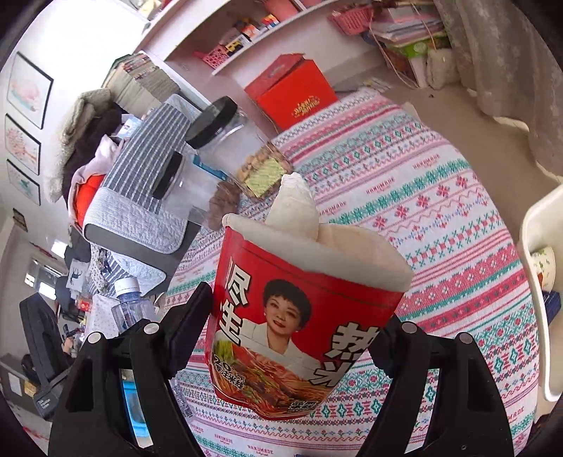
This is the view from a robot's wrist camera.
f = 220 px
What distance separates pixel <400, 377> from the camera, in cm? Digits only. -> 4.9
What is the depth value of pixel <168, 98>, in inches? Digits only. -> 29.2
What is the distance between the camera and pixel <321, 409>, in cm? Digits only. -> 16.6
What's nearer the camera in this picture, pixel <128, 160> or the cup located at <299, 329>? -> cup located at <299, 329>
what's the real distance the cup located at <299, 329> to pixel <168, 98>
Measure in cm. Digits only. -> 105.2
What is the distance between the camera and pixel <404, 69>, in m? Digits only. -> 0.584
